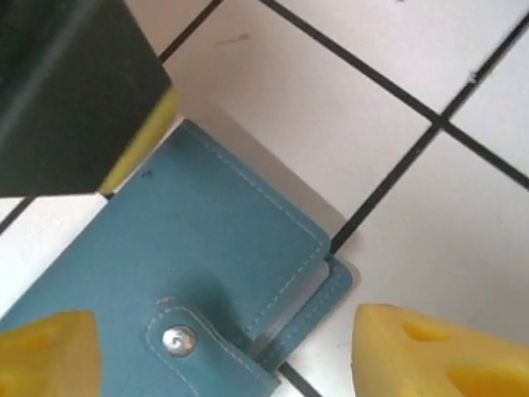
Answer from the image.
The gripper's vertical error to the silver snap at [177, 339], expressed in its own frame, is 6.5 cm down.
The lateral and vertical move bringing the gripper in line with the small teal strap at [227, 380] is 0.2 cm to the right and 7.1 cm down.
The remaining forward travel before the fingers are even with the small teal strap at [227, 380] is 5.2 cm.
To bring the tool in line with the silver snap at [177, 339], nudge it left.
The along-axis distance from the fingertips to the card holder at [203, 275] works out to 7.6 cm.
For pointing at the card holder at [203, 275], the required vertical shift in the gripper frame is down.
